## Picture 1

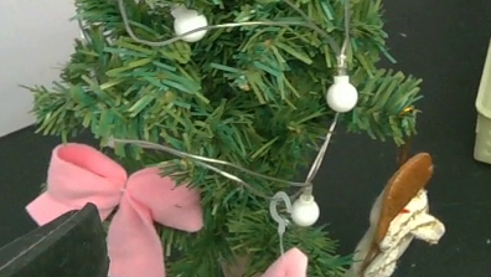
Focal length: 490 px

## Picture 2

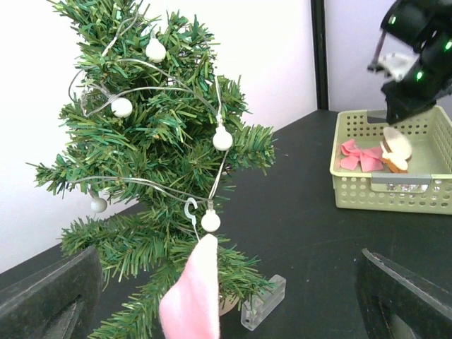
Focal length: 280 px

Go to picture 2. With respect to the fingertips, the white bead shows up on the left side of the frame.
